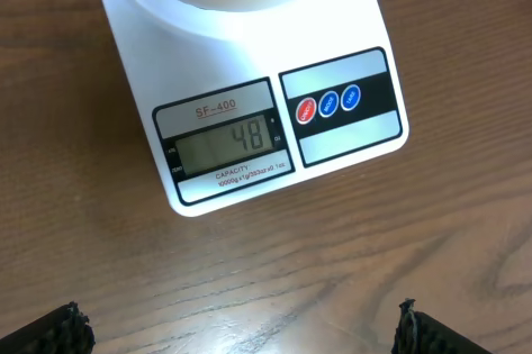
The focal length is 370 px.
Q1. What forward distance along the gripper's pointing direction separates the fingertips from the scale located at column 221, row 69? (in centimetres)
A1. Approx. 13.9 centimetres.

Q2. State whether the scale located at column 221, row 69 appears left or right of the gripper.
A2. Left.

